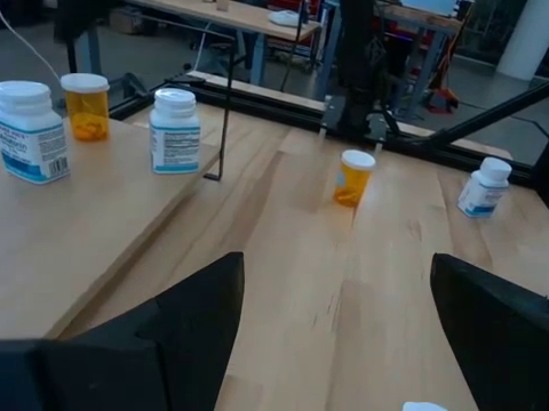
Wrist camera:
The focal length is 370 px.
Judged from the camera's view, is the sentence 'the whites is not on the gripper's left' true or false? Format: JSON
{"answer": "false"}
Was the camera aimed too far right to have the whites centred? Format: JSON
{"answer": "yes"}
